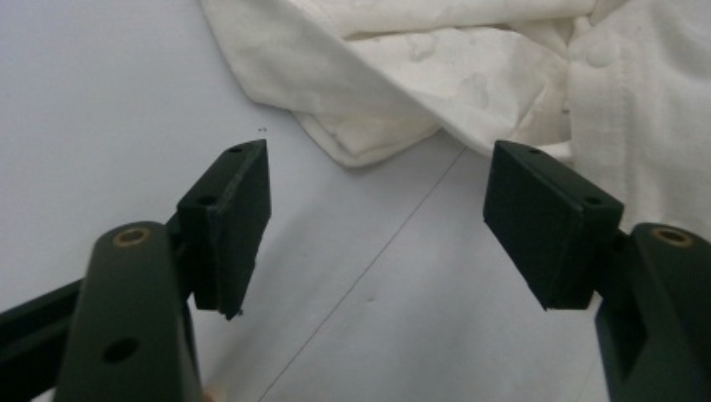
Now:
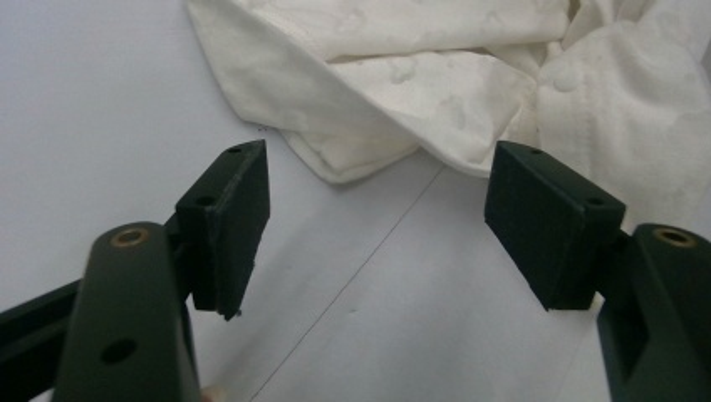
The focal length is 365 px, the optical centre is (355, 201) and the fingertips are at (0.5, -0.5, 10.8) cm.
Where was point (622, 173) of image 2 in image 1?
[662, 154]
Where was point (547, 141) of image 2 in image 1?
[578, 121]
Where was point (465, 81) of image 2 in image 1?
[488, 58]
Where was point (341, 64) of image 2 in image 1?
[357, 41]
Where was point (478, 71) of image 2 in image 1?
[502, 48]
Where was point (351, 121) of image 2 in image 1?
[368, 101]
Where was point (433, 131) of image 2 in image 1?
[455, 111]
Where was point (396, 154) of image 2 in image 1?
[415, 135]
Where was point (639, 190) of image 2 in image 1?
[680, 172]
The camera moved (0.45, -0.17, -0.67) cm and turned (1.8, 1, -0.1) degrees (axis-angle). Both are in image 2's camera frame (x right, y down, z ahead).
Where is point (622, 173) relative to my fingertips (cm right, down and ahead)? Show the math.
Same point in image 1: (662, 154)
Lens distortion: small
Corrected for the turn = (662, 154) rotated by (-1.8, -1, 0.1) degrees = (650, 167)
Shift in x = 650 - 622 = 28 px
Pixels from centre = 650 - 355 = 295 px
Depth = (focal length * move right - pixels from centre * move ahead) / shift = (365 * 0.45 - 295 * (-0.67)) / 28 = (164.25 - (-197.65)) / 28 = 361.9 / 28 = 12.9 cm
Right of the camera ≈ 9.6 cm
Down from the camera ≈ -1.0 cm
Offset = (right, down, depth) - fingertips = (9.6, -1.0, 12.9) - (0.5, -0.5, 10.8) = (9.1, -0.5, 2.1) cm
Between the fingers? no
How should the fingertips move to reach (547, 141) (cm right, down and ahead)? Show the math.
Same point in image 1: (578, 121)
Lens distortion: small
Corrected for the turn = (578, 121) rotated by (-1.8, -1, 0.1) degrees = (568, 134)
Shift in x = 568 - 547 = 21 px
Pixels from centre = 568 - 355 = 213 px
Depth = (focal length * move right - pixels from centre * move ahead) / shift = (365 * 0.45 - 213 * (-0.67)) / 21 = (164.25 - (-142.71)) / 21 = 306.96 / 21 = 14.6 cm
Right of the camera = (x - centre x) * depth / focal length = (547 - 355) * 14.6 / 365 = 7.7 cm
Down from the camera = (y - centre y) * depth / focal length = (141 - 201) * 14.6 / 365 = -2.4 cm
Offset = (right, down, depth) - fingertips = (7.7, -2.4, 14.6) - (0.5, -0.5, 10.8) = (7.2, -1.9, 3.8) cm
Between the fingers? no
